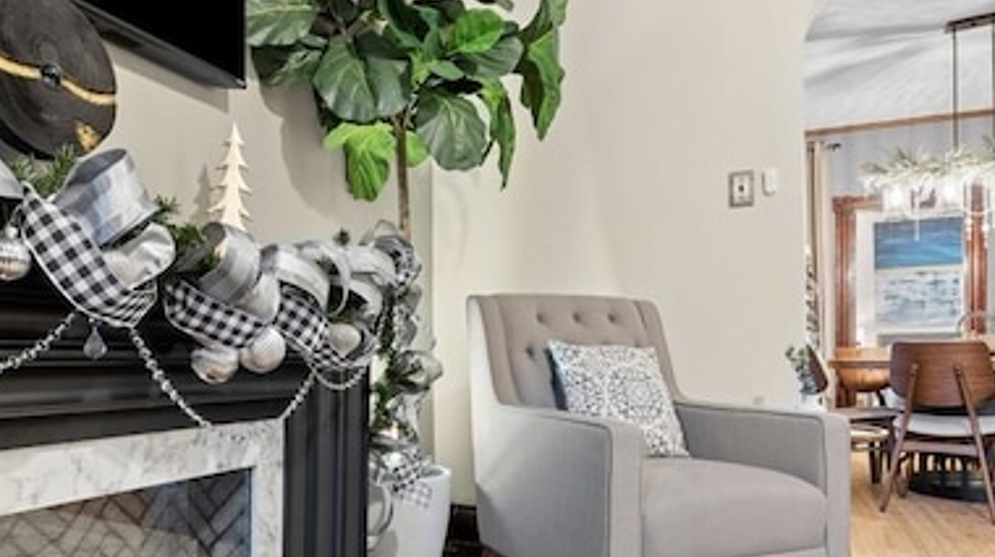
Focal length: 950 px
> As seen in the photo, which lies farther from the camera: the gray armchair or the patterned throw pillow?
The patterned throw pillow.
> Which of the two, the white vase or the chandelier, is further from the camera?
The chandelier.
